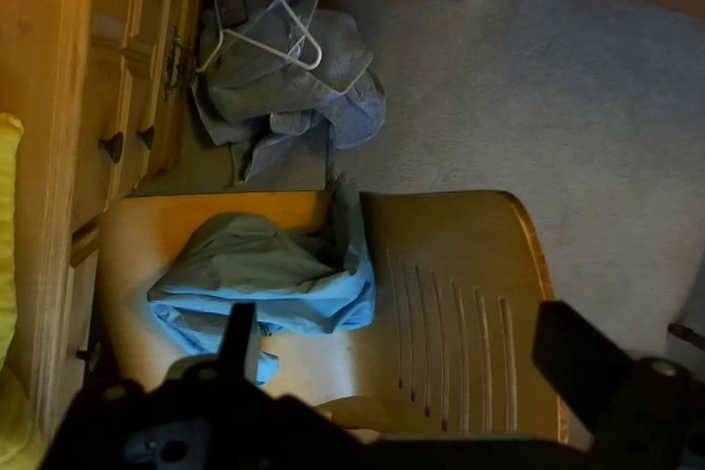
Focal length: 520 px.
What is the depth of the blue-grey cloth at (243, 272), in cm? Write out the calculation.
True size ≈ 29.2 cm
Endpoints: (149, 291), (367, 249)
Size in the image = sqrt((367 - 149)^2 + (291 - 249)^2) = 222 px
Depth = focal length * true size / size in the image = 520 * 29.2 / 222 = 68.4 cm
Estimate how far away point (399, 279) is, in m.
0.68
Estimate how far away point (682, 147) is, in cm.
120.1
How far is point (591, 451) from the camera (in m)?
0.08
